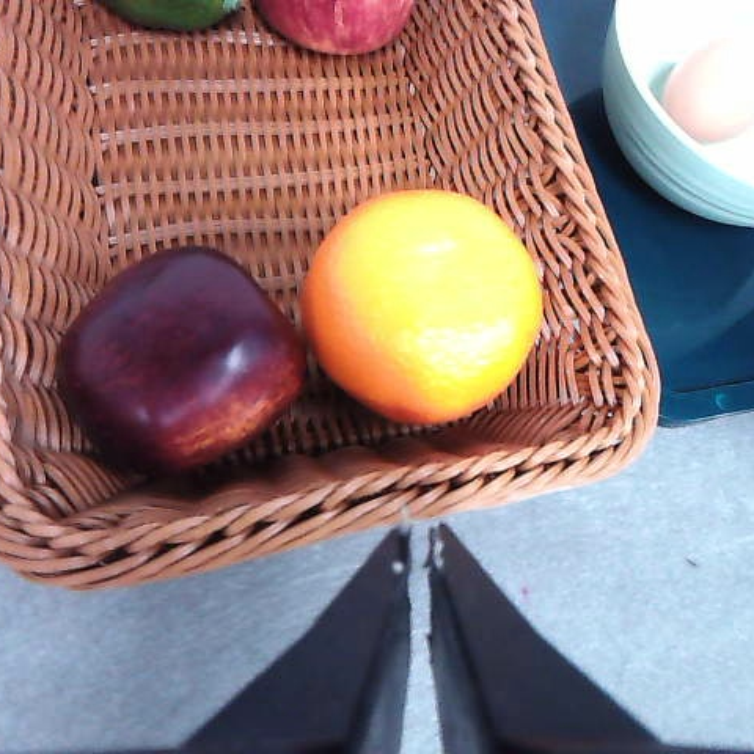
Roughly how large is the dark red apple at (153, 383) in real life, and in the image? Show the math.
Actual size ≈ 6.1 cm
Opposite edges: (91, 439), (260, 291)
Apparent size = sqrt((260 - 91)^2 + (439 - 291)^2) = 225 px
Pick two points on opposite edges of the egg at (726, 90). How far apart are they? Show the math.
Actual size ≈ 4.4 cm
Opposite edges: (696, 51), (751, 124)
Apparent size = sqrt((751 - 696)^2 + (124 - 51)^2) = 91 px
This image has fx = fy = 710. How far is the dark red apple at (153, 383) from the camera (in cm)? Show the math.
Distance = focal length * actual size / apparent size = 710 * 6.1 / 225 = 19.2 cm
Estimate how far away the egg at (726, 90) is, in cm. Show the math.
Distance = focal length * actual size / apparent size = 710 * 4.4 / 91 = 34.3 cm
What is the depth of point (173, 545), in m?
0.178
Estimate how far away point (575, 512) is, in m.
0.273
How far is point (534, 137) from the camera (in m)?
0.256
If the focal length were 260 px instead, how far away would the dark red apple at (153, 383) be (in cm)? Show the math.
Distance = focal length * actual size / apparent size = 260 * 6.1 / 225 = 7.0 cm
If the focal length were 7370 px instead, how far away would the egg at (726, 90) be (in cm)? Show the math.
Distance = focal length * actual size / apparent size = 7370 * 4.4 / 91 = 356.4 cm
